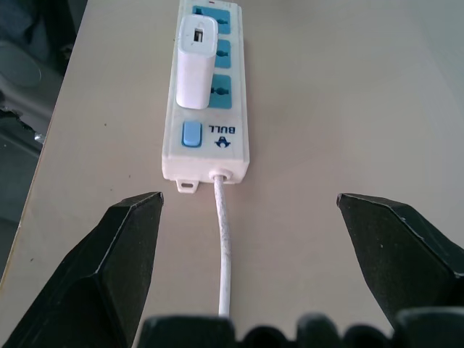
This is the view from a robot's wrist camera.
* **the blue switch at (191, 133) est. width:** 12 millimetres.
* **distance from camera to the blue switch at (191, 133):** 182 millimetres.
